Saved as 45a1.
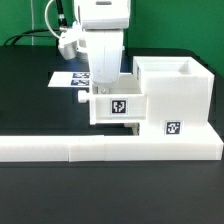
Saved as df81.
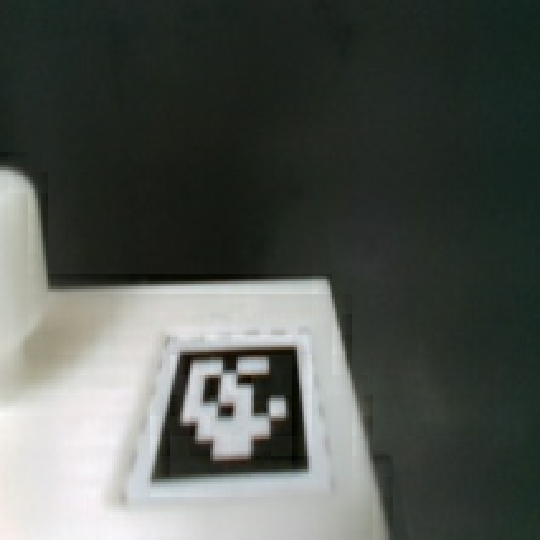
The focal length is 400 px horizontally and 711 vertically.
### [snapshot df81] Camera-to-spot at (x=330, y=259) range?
Maybe 13.5cm.

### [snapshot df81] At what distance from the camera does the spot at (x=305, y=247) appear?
Roughly 13.4cm.

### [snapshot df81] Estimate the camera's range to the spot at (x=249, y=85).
It's roughly 12.3cm from the lens.

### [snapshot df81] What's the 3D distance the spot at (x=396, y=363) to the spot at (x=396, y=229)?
It comes to 2.9cm.

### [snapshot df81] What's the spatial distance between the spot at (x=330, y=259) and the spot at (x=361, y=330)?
Roughly 1.9cm in a straight line.

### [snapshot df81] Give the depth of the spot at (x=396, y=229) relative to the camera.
13.4cm, roughly.

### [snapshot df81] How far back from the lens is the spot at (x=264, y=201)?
It's about 13.1cm away.

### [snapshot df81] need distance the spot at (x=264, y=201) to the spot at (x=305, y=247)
~1.6cm

